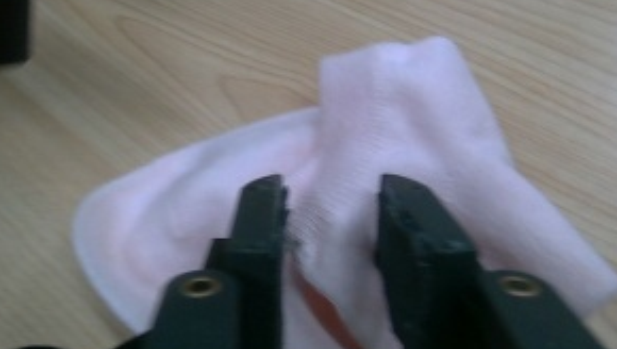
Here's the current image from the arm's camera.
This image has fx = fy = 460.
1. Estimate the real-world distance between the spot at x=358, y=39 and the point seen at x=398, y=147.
Straight-line distance, the spot at x=358, y=39 to the point seen at x=398, y=147: 81 millimetres.
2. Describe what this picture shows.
A black two-jawed gripper is over a crumpled pale pink cloth lying on a light wood-grain surface.
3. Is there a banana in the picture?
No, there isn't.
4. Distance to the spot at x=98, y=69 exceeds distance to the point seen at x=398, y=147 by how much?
The range offset of the spot at x=98, y=69 beyond the point seen at x=398, y=147 is 71 millimetres.
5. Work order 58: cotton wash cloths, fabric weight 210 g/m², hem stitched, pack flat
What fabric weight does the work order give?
210 g/m²
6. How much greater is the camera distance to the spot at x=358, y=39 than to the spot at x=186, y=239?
With the spot at x=186, y=239 set to zero depth, the spot at x=358, y=39 sits at 68 millimetres.
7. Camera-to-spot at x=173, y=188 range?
From where the picture was taken, the spot at x=173, y=188 is about 114 millimetres away.
